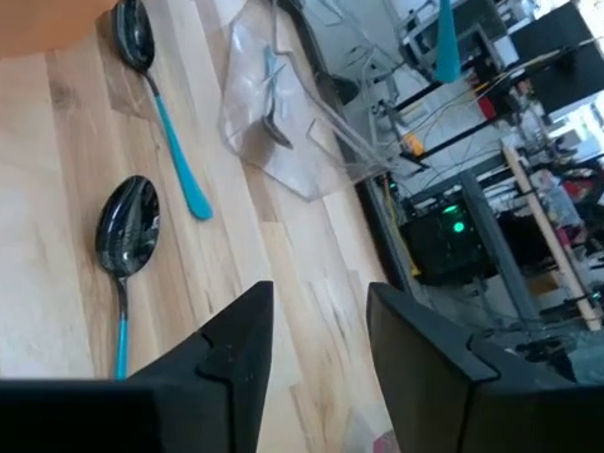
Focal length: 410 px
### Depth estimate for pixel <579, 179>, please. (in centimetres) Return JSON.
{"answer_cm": 307.0}

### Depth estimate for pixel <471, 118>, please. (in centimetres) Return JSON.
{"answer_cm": 336.9}

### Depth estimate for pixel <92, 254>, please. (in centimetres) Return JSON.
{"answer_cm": 24.9}

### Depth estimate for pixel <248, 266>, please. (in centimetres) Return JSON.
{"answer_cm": 35.6}

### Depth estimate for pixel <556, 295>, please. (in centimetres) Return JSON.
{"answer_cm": 290.9}

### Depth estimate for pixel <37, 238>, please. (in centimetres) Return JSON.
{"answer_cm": 22.6}

